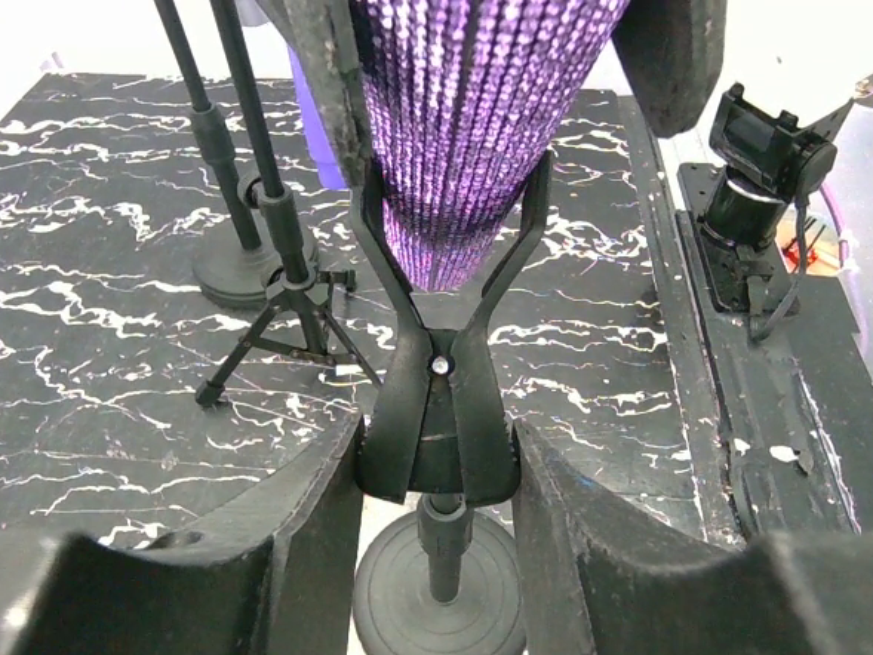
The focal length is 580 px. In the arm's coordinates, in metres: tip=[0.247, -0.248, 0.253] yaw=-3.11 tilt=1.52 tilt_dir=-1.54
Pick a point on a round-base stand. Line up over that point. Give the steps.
Round-base stand: at (442, 652)
Spot straight below the gripper: (438, 431)
Offset right in the image ≈ 0.000 m
Offset up in the image ≈ -0.009 m
Image right, in the arm's axes = (cos(yaw), sin(yaw)) = (cos(-3.11), sin(-3.11)) = (-1.000, -0.032)
Image up, in the arm's axes = (-sin(yaw), cos(yaw)) = (0.032, -1.000)
Move = offset right × image right + offset up × image up = 0.000 × (-1.000, -0.032) + (-0.009) × (0.032, -1.000) = (0.000, 0.009) m
New position = tip + move = (0.247, -0.248) + (0.000, 0.009) = (0.247, -0.239) m
Distance to move = √(0.000² + 0.009²) = 0.009 m
Lined up already (within 0.02 m)? 0.009 < 0.02, so yes
